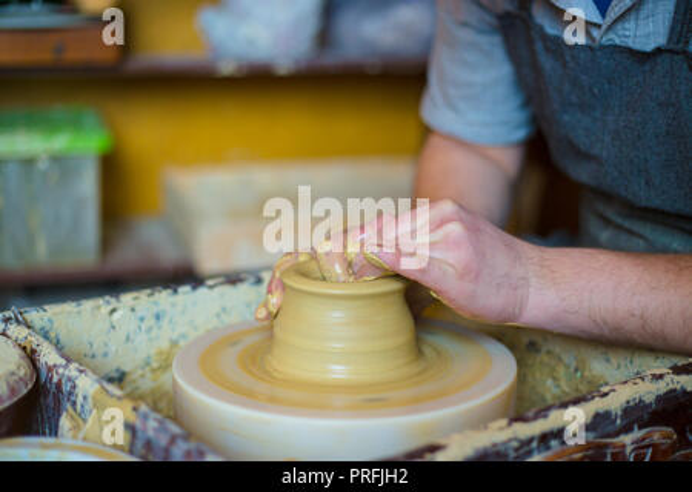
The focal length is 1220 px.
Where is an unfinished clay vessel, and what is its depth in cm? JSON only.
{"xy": [343, 331], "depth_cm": 103.2}
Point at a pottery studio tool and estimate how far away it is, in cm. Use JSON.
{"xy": [337, 375], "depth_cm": 102.4}
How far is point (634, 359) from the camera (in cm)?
110.0
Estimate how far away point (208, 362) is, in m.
1.06
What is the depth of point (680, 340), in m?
1.04
